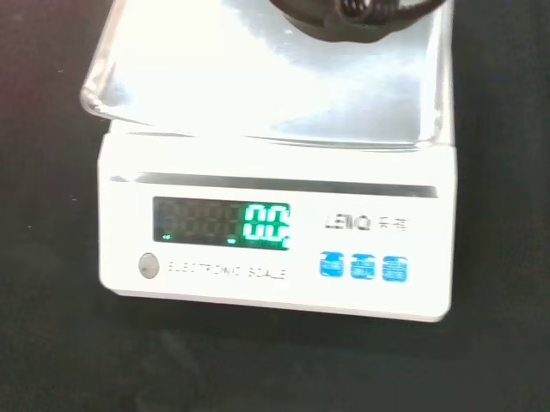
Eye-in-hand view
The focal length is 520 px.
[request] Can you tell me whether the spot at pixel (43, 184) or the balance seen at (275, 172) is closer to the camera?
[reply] the balance seen at (275, 172)
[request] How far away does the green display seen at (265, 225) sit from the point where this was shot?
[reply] 27.8 cm
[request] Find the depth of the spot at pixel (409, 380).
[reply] 28.0 cm
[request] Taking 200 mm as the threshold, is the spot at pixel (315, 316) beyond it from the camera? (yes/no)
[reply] yes
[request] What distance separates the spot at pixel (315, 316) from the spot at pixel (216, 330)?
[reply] 5.7 cm
